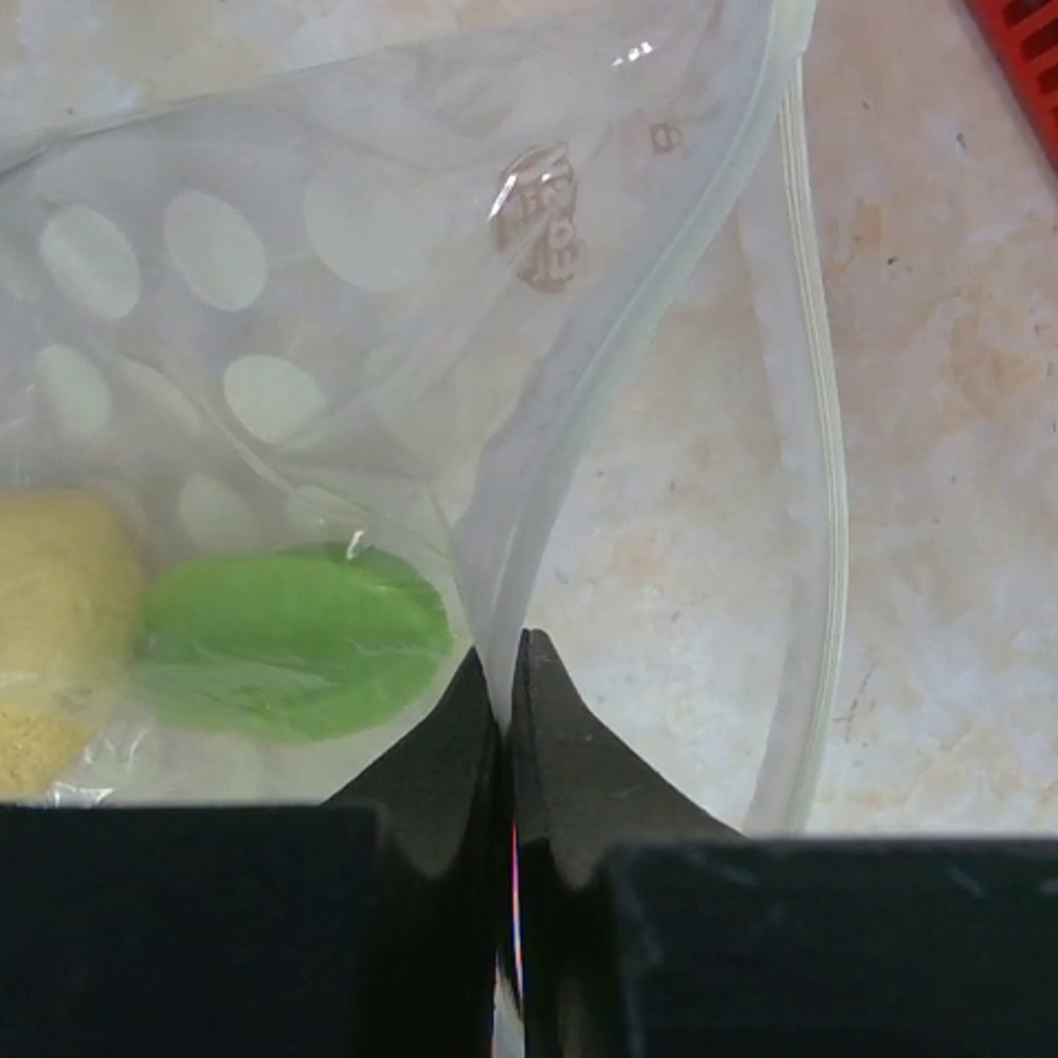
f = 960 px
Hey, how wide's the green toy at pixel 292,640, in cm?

5.8 cm

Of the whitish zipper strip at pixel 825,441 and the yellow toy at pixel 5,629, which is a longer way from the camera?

the whitish zipper strip

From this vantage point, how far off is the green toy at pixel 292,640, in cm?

28.5 cm

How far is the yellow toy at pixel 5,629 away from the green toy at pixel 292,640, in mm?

81 mm

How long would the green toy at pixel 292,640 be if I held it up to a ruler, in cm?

9.6 cm

